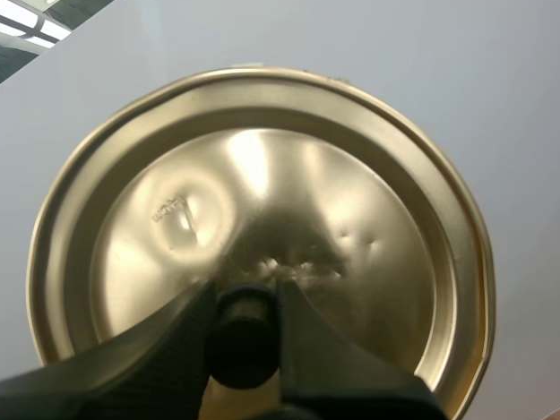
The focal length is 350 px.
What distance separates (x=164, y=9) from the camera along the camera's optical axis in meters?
0.343

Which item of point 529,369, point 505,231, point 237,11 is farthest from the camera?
point 529,369

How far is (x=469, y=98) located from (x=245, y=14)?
0.243 metres

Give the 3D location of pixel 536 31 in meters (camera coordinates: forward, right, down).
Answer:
(0.344, 0.258, -0.180)

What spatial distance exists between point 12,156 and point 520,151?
55.8 centimetres

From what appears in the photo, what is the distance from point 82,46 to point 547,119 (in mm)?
503

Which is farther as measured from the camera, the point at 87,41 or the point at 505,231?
the point at 505,231

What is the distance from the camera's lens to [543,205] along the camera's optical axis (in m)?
0.418

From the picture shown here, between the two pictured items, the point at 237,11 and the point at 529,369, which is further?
the point at 529,369

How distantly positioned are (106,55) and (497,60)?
1.311ft

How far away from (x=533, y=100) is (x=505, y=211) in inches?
5.03

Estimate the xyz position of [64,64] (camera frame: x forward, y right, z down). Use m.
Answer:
(0.359, -0.224, -0.151)

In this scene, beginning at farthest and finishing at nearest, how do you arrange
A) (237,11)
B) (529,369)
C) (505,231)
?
1. (529,369)
2. (505,231)
3. (237,11)

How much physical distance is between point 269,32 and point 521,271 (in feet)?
1.397

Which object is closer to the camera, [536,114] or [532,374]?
[536,114]

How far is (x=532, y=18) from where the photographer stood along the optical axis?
0.339m

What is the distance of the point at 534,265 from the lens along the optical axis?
0.446 metres

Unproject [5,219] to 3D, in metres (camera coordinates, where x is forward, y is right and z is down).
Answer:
(0.385, -0.303, 0.011)

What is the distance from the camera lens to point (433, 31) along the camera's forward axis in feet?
1.095

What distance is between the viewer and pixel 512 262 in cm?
43.8

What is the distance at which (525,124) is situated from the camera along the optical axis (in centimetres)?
37.5

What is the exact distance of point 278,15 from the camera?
1.100 ft

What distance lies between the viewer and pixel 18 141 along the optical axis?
370 millimetres
